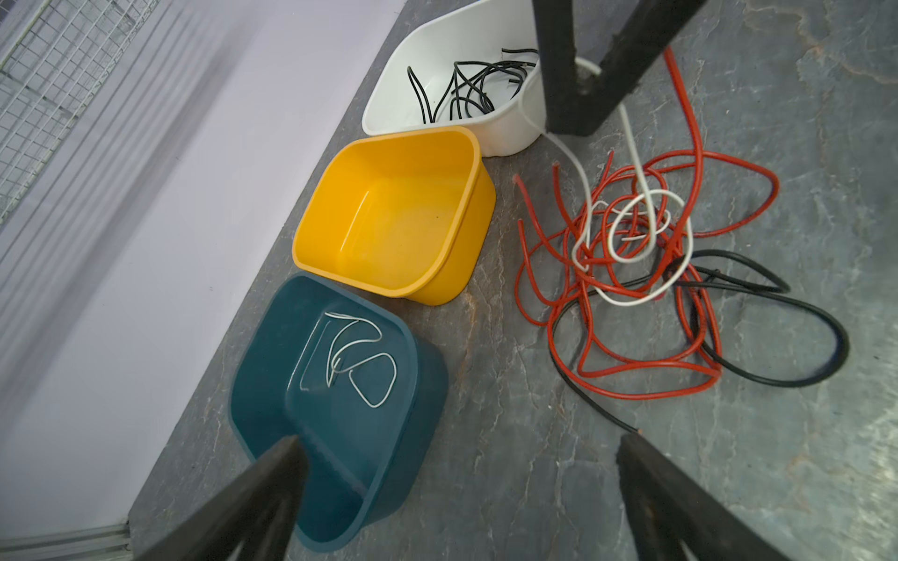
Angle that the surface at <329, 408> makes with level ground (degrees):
1
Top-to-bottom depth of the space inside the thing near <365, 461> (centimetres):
6.2
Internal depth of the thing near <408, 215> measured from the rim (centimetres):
6.2
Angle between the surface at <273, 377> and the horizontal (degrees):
80
